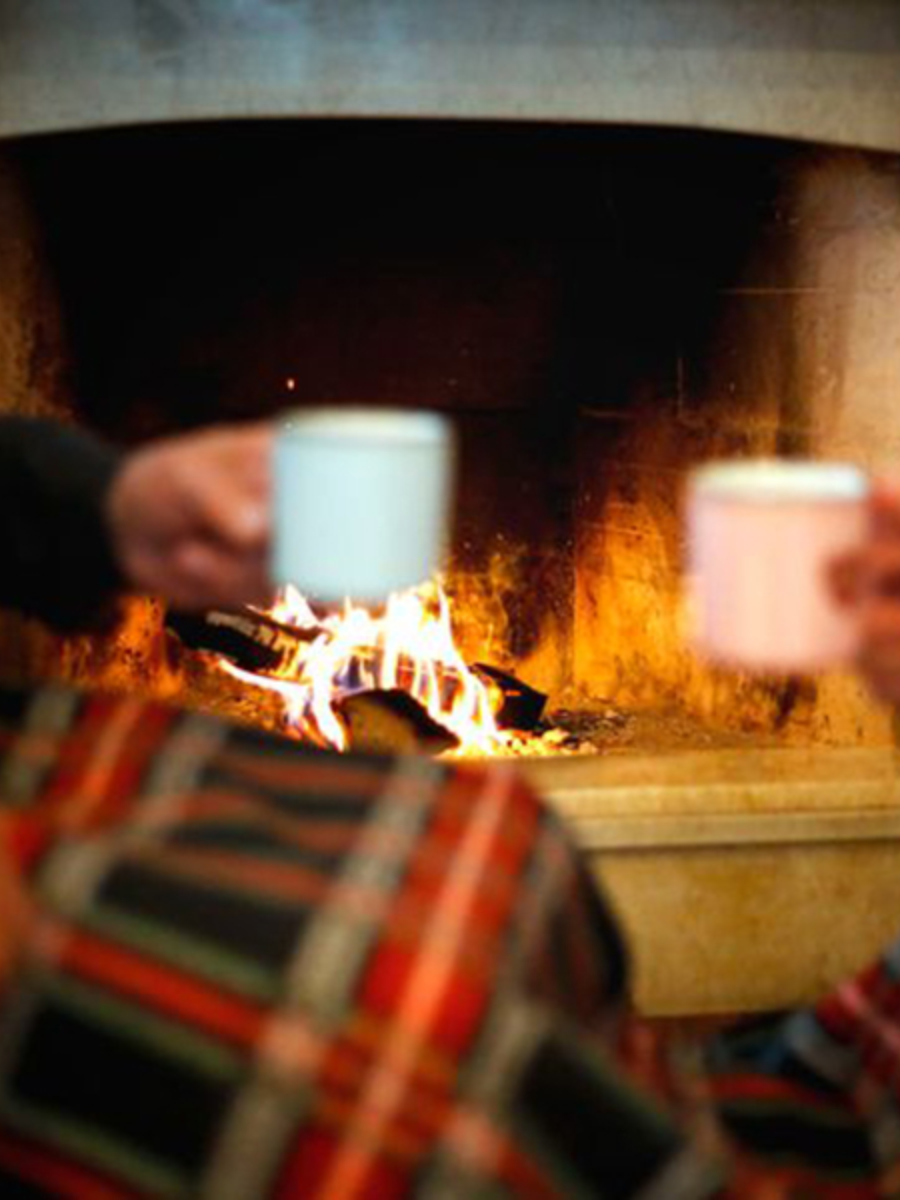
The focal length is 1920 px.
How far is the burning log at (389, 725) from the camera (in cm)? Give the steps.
Edges: (343, 730), (455, 736)
True span ≈ 13.9 cm
Span in pixels = √((455 - 343)² + (736 - 730)²) = 112 px
Depth = focal length × true span / span in pixels = 1920 × 13.9 / 112 = 238.3 cm
